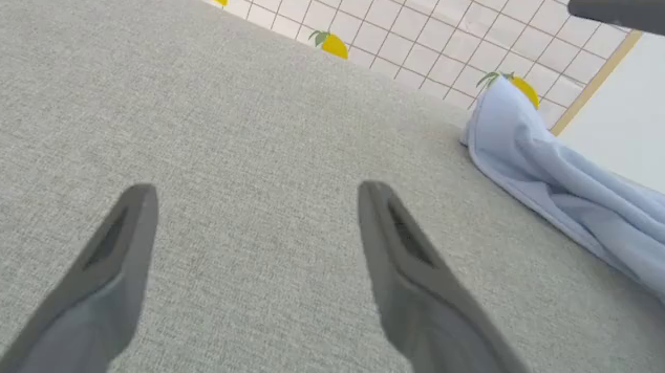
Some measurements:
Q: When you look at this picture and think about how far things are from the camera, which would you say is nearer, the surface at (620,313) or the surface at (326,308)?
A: It's the surface at (326,308).
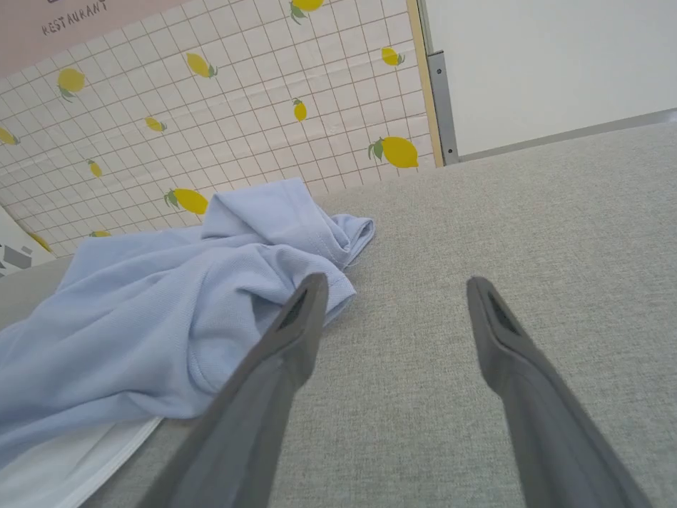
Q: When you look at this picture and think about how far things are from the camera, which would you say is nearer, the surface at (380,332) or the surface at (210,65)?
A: It's the surface at (380,332).
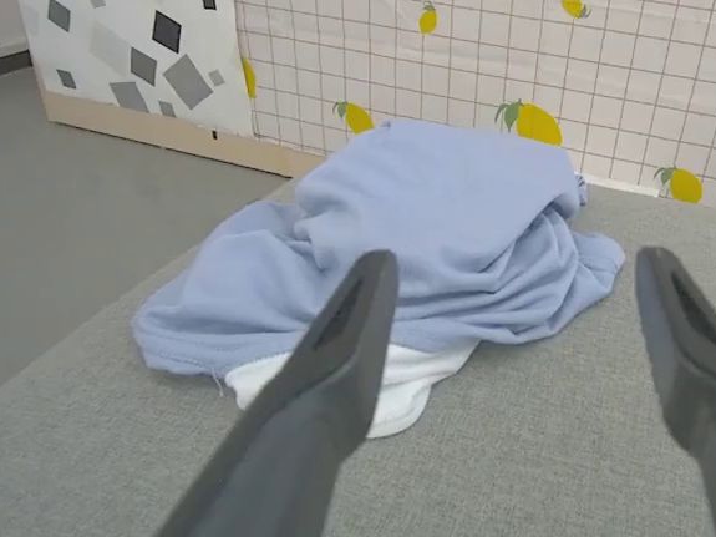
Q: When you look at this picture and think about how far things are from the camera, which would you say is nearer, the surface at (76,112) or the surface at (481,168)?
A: It's the surface at (481,168).
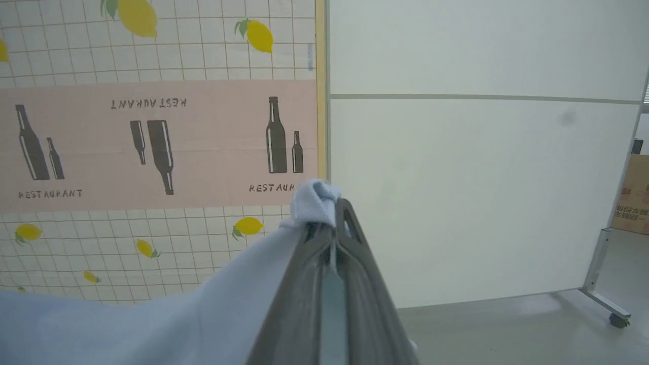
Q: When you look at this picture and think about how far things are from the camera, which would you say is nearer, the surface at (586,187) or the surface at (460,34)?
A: It's the surface at (460,34).
